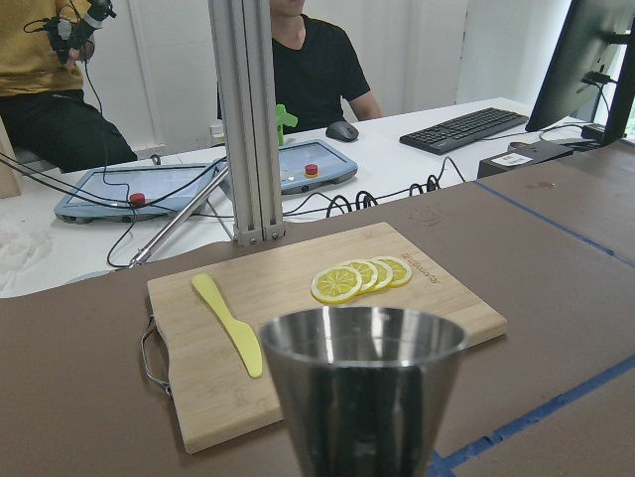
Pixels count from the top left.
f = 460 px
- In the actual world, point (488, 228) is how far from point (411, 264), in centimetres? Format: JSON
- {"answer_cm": 17.9}
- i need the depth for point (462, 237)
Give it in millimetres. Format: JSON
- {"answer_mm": 650}
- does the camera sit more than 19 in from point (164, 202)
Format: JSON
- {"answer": true}
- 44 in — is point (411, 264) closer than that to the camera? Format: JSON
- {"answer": true}
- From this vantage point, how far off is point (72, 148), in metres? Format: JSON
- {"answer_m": 1.248}
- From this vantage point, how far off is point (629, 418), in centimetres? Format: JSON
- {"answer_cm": 38.8}
